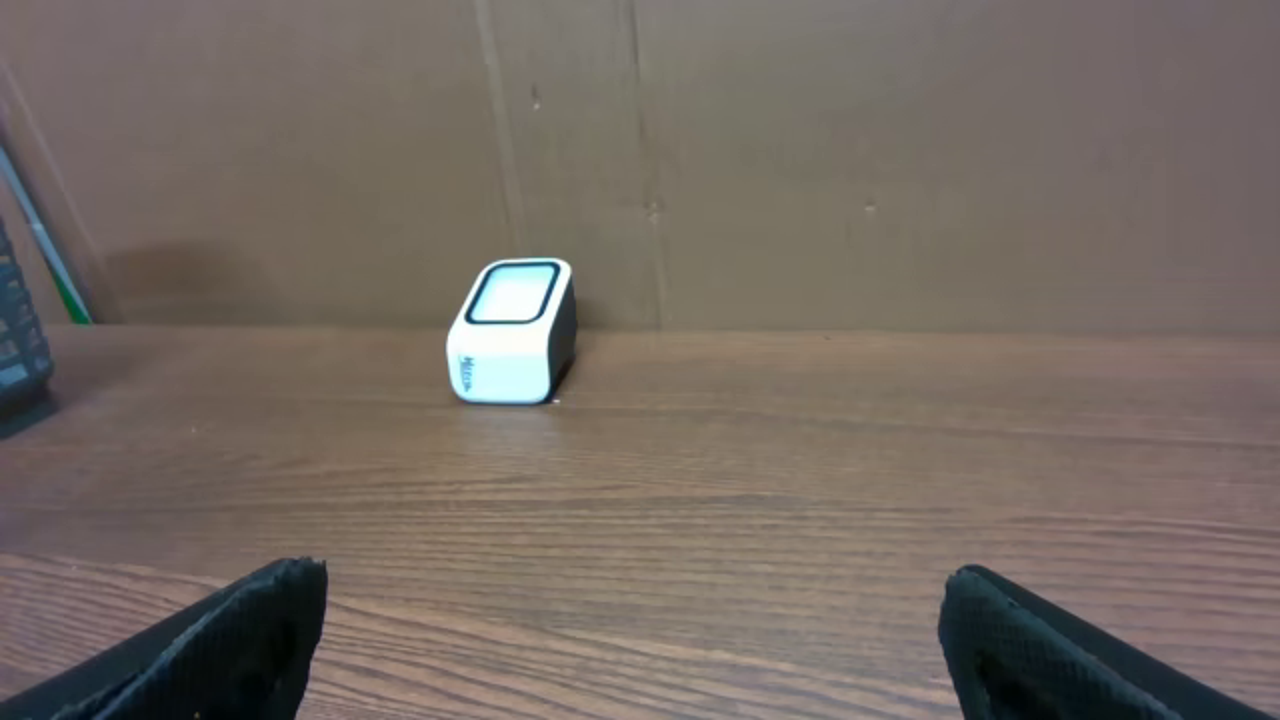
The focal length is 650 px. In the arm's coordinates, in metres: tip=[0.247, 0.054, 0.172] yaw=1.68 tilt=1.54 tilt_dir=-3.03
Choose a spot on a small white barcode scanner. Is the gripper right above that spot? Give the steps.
Small white barcode scanner: pixel (513, 333)
Where the gripper would land: below the image
Offset right in the image ≈ -0.113 m
Offset up in the image ≈ 0.406 m
Image right, in the arm's axes = (cos(yaw), sin(yaw)) = (cos(1.68), sin(1.68)) = (-0.109, 0.994)
Image up, in the arm's axes = (-sin(yaw), cos(yaw)) = (-0.994, -0.109)
Move = offset right × image right + offset up × image up = -0.113 × (-0.109, 0.994) + 0.406 × (-0.994, -0.109) = (-0.391, -0.157) m
New position = tip + move = (0.247, 0.054) + (-0.391, -0.157) = (-0.144, -0.103) m
Length of the move = √((-0.391)² + (-0.157)²) = 0.421 m
Lined up (within 0.02 m)? 0.421 ≥ 0.02, so no
